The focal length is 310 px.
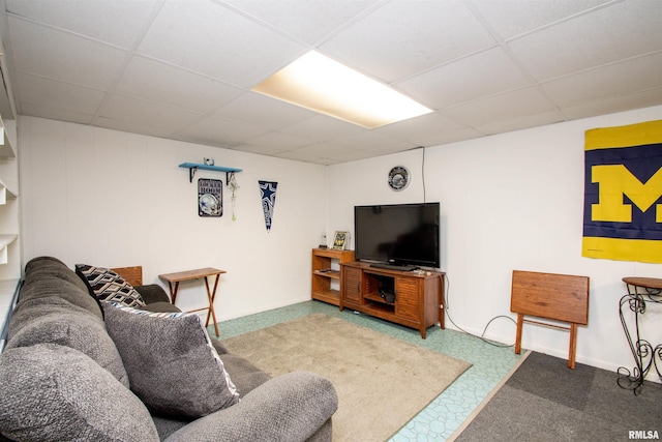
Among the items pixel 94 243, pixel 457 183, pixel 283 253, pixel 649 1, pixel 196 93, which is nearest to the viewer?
pixel 649 1

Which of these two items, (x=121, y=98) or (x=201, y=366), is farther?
(x=121, y=98)

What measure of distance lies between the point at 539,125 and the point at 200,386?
3553 mm

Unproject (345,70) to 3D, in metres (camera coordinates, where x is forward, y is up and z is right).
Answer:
(2.19, 1.06, 0.11)

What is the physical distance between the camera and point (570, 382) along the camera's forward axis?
251 cm

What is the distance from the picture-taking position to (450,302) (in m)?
3.76

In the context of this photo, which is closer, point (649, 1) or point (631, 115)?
point (649, 1)

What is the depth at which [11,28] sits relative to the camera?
1516 mm

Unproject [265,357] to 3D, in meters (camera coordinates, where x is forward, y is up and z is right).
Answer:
(2.94, -1.30, -0.63)

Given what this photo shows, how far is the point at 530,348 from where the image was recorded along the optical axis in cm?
312

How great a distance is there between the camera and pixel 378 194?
4.53m

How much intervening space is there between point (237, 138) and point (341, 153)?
147 centimetres

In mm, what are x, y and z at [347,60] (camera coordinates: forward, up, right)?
(1847, 960, 96)

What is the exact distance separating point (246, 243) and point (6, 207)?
234 centimetres

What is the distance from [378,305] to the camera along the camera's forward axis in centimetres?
414

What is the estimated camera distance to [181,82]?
83.4 inches

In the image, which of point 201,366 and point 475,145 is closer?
point 201,366

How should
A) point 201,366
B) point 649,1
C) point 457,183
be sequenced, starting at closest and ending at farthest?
1. point 201,366
2. point 649,1
3. point 457,183

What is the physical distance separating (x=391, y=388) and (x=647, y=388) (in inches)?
78.9

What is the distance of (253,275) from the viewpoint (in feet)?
14.3

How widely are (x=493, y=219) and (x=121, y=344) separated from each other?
136 inches

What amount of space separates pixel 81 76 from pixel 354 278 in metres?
3.43

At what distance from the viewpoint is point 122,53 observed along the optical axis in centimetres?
176
